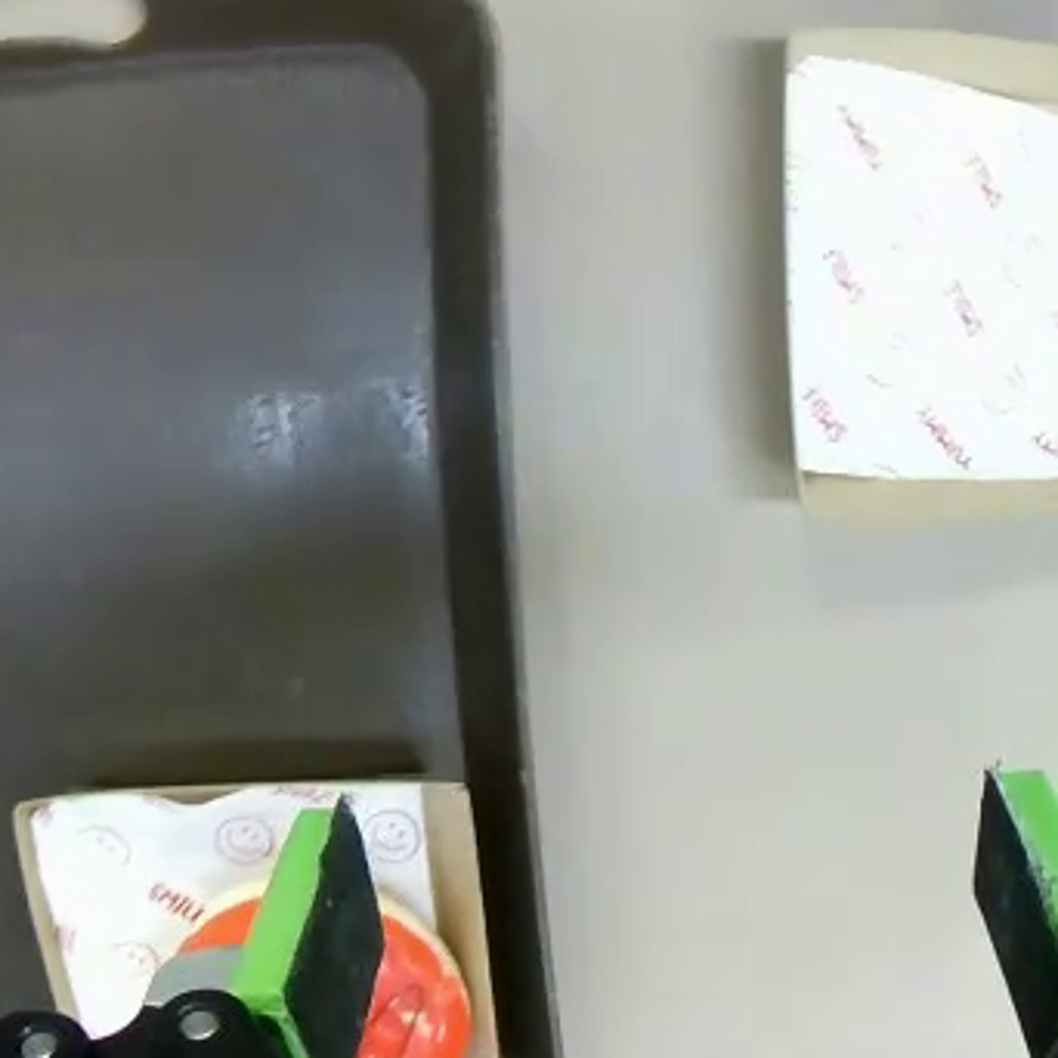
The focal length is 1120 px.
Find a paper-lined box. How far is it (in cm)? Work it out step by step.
Pixel: (969, 171)
Opposite edges: (974, 35), (974, 511)
Size in pixels = 511 - 35 = 476 px
Real size ≈ 15.5 cm
Distance = focal length * real size / size in pixels = 1120 * 15.5 / 476 = 36.5 cm
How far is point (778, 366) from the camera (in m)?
0.34
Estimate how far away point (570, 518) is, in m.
0.33
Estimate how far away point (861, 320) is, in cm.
35.0
